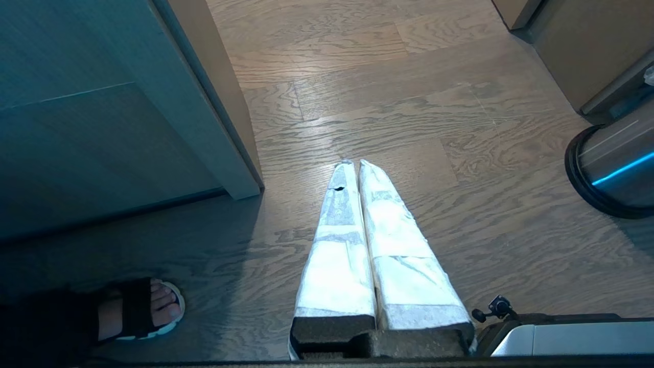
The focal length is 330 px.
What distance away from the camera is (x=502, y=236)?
2.368ft

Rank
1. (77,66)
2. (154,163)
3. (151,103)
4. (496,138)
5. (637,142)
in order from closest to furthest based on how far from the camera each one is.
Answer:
(77,66) → (151,103) → (154,163) → (637,142) → (496,138)

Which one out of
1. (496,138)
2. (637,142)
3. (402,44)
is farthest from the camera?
(402,44)

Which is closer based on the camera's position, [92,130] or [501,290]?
[92,130]

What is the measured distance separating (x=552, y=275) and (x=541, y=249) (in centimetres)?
5.7

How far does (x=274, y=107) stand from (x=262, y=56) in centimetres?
17.6

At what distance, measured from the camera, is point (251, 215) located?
0.750m

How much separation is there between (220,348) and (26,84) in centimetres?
53.5

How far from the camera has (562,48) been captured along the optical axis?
816 millimetres

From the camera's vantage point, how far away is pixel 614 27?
682 mm

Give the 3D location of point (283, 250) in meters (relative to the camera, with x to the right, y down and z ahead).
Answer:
(-0.096, 0.134, 0.719)

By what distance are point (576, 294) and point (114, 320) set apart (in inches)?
35.96

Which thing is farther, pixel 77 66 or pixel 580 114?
pixel 580 114

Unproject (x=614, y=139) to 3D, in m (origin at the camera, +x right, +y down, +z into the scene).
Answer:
(0.573, -0.100, 0.656)

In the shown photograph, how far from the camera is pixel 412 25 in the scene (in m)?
0.953

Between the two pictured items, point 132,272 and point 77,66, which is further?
point 132,272

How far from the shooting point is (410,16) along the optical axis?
3.170 ft

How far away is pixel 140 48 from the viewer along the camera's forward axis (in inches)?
12.87

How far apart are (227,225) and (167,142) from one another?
0.928 ft

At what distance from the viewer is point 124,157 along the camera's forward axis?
51.6 centimetres

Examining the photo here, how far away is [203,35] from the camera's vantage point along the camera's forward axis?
0.448 m

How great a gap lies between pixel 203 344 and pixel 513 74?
0.990m

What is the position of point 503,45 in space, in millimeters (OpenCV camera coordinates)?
(487, -399, 915)
